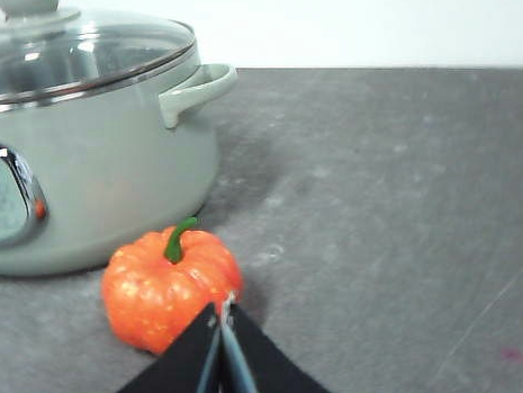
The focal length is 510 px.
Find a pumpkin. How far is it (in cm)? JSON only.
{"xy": [162, 292], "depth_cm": 27.5}
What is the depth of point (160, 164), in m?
0.354
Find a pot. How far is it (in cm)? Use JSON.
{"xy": [56, 163], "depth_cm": 31.7}
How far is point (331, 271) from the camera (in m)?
0.348
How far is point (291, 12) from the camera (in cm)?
75.6
